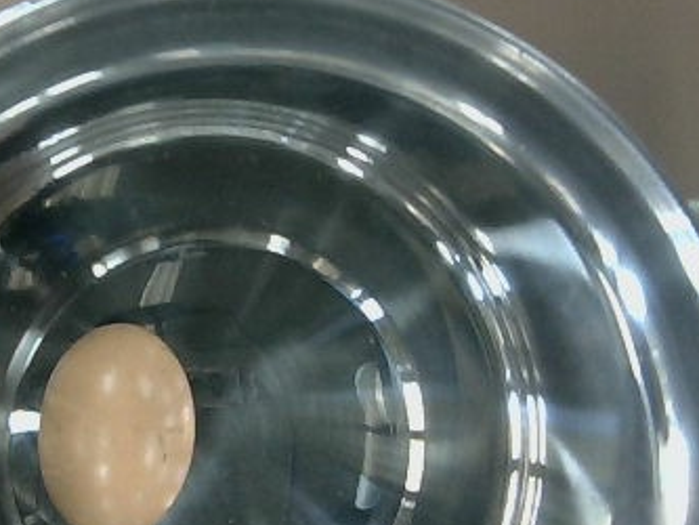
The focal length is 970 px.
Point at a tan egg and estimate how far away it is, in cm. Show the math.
Position in the image: (116, 414)
Edge pixels: (40, 432), (194, 432)
Size in the image = 194 − 40 = 154 px
True size ≈ 4.5 cm
Distance from the camera = focal length × true size / size in the image = 970 × 4.5 / 154 = 28.3 cm
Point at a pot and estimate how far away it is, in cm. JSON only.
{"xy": [443, 309], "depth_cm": 29.2}
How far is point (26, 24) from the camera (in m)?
0.206
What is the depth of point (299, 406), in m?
0.306
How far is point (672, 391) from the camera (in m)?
0.229
